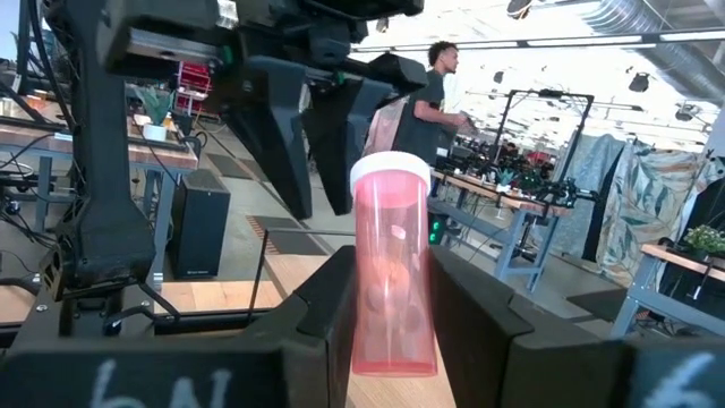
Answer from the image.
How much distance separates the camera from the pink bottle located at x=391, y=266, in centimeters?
I'd estimate 10.2 cm.
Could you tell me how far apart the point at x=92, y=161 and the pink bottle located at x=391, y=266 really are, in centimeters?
About 38.2 cm, straight-line.
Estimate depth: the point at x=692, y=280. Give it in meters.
About 2.265 m.
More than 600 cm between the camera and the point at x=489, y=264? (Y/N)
N
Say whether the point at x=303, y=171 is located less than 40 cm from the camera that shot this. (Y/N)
Y
